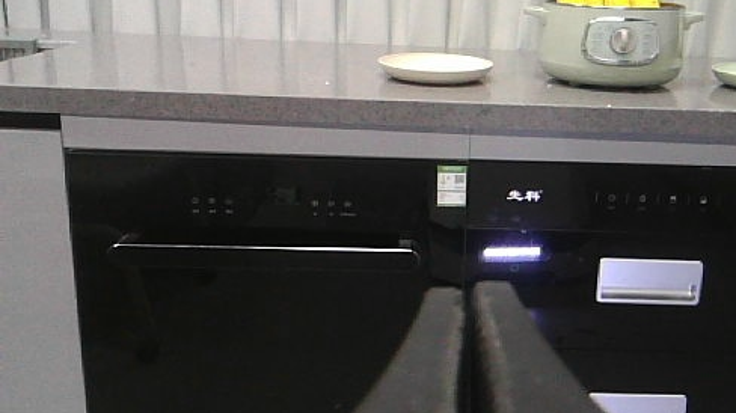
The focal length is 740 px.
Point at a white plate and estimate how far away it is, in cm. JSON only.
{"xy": [438, 68], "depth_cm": 124.0}
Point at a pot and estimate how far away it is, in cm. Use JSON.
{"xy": [591, 45], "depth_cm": 120.4}
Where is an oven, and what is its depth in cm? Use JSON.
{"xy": [252, 287], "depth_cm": 112.6}
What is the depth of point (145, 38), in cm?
162.5
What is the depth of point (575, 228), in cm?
112.9
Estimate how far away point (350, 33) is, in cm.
170.9
